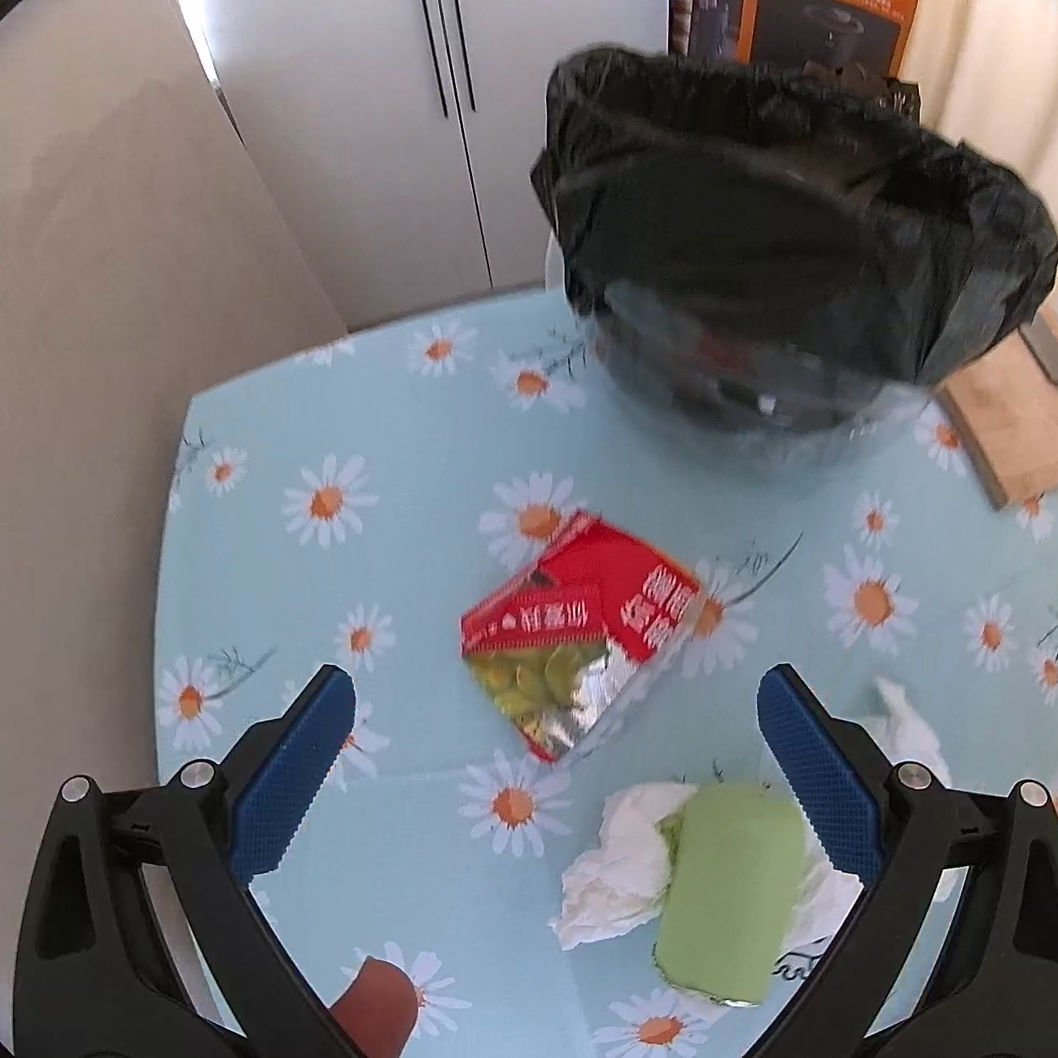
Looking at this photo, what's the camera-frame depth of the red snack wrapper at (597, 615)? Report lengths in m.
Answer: 0.237 meters
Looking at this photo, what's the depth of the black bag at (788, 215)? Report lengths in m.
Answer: 0.116 meters
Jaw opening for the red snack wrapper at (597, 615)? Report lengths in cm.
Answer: 10.9 centimeters
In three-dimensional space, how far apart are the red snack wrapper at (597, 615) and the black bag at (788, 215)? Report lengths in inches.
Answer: 7.4 inches
